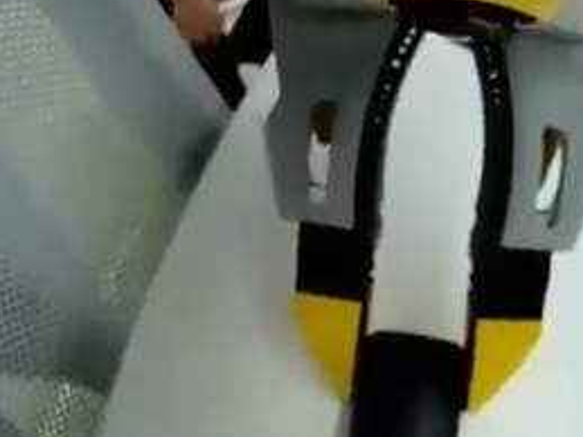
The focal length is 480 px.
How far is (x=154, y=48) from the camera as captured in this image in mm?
217

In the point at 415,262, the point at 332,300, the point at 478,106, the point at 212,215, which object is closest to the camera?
the point at 332,300

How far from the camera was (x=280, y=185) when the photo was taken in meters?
0.14

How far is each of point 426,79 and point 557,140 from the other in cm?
15.2

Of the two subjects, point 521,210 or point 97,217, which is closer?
point 521,210

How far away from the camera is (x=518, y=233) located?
118mm

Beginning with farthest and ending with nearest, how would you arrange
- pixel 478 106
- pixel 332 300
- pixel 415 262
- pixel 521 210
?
1. pixel 478 106
2. pixel 415 262
3. pixel 332 300
4. pixel 521 210

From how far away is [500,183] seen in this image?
11.6cm

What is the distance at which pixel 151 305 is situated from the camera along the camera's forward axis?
0.20 metres

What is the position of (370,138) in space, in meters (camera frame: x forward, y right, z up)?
(0.125, 0.021, 0.022)

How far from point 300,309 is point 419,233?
3.09 inches

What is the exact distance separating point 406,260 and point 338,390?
0.06 metres

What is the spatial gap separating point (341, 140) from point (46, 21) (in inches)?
5.96

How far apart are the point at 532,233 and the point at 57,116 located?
197 millimetres

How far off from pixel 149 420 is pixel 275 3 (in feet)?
0.50

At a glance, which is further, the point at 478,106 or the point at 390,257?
the point at 478,106

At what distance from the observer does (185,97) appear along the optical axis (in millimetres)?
239

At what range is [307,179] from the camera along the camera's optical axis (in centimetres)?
13.2

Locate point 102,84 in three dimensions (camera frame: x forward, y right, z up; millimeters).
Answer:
(208, -92, 63)

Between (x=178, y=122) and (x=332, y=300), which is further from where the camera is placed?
(x=178, y=122)

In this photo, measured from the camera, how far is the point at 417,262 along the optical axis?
0.634ft

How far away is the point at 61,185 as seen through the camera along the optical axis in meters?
0.20

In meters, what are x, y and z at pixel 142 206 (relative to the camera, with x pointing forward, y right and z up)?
(0.239, -0.078, 0.007)
